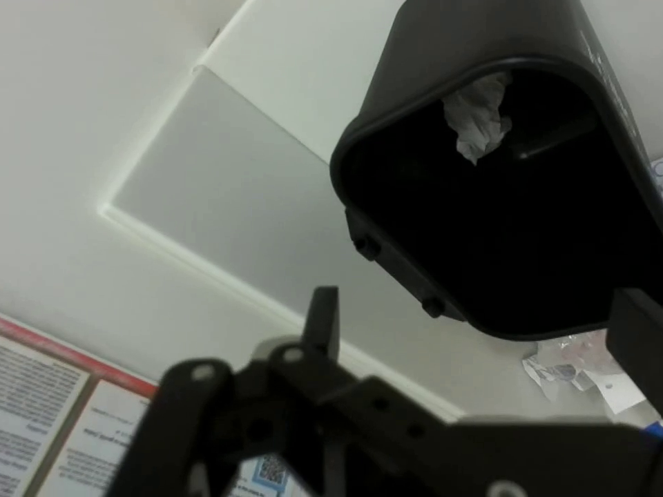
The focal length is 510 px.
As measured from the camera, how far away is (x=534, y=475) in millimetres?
78

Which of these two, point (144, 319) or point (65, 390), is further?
point (144, 319)

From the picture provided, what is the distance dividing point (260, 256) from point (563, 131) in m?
0.24

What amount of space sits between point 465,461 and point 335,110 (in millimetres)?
358

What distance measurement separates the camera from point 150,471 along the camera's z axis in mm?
85

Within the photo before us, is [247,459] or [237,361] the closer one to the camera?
[247,459]

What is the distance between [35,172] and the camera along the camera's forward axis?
0.909ft

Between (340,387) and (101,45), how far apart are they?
1.020 feet

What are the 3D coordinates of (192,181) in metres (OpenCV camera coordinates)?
(-0.090, -0.044, 0.341)

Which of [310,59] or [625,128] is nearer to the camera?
[625,128]

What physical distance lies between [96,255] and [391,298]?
0.24 meters

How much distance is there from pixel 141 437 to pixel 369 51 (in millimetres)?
322

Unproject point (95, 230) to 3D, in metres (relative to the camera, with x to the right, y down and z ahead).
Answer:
(-0.128, -0.010, 0.290)

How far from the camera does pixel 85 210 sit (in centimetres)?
29.0

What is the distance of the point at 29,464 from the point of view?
235 millimetres

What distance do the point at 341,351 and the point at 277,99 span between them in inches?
7.97

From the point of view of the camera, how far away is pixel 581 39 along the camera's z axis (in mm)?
198

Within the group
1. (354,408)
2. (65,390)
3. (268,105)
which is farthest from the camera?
(268,105)

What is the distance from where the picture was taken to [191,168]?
34.3cm

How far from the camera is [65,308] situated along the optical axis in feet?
0.88

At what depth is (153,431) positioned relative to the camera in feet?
0.31

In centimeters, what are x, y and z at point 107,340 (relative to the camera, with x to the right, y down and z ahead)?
(-11.6, 4.8, 27.6)

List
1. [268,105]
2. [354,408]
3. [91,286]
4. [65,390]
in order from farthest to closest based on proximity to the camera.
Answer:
[268,105] → [91,286] → [65,390] → [354,408]
